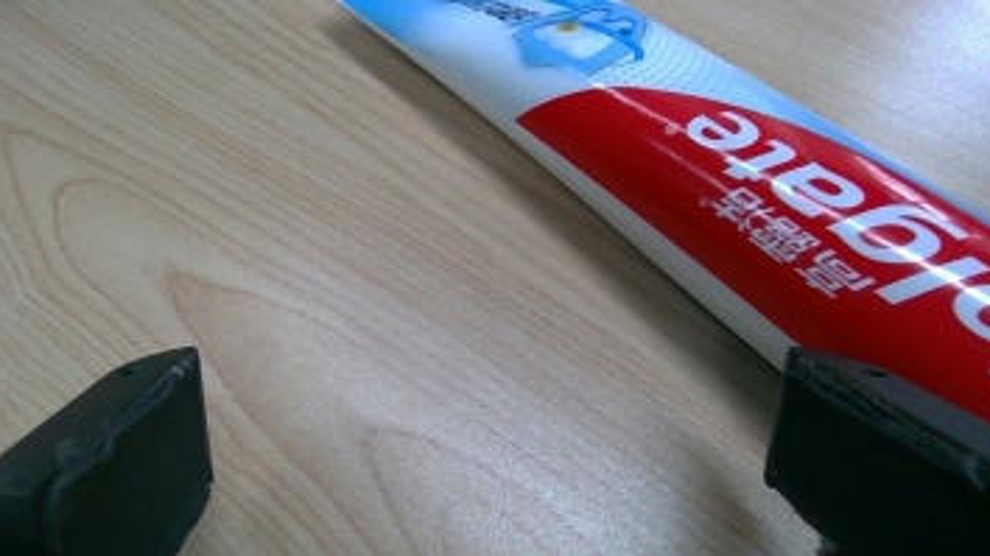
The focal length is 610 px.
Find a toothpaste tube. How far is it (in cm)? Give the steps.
Pixel: (748, 155)
Opposite edges: (657, 263), (762, 85)
Apparent size = sqrt((762 - 657)^2 + (263 - 85)^2) = 207 px
Real size: about 3.8 cm
Distance = focal length * real size / apparent size = 610 * 3.8 / 207 = 11.2 cm
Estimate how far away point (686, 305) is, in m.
0.13
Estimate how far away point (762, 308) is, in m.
0.10
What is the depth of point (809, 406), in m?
0.08
